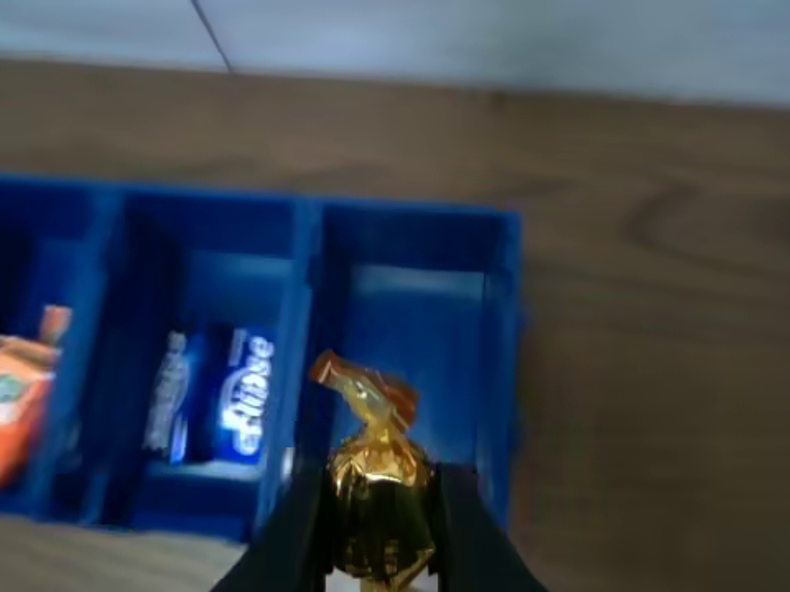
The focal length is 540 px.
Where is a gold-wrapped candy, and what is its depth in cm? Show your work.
Pixel: (377, 462)
Edges: (329, 475), (429, 463)
Apparent span = sqrt((429 - 329)^2 + (475 - 463)^2) = 101 px
Real span: about 1.6 cm
Depth = focal length * real span / apparent span = 540 * 1.6 / 101 = 8.6 cm
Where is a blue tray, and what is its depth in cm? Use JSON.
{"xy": [377, 280], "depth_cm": 32.5}
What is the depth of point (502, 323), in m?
0.235
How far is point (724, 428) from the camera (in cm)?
30.1
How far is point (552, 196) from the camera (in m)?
0.340
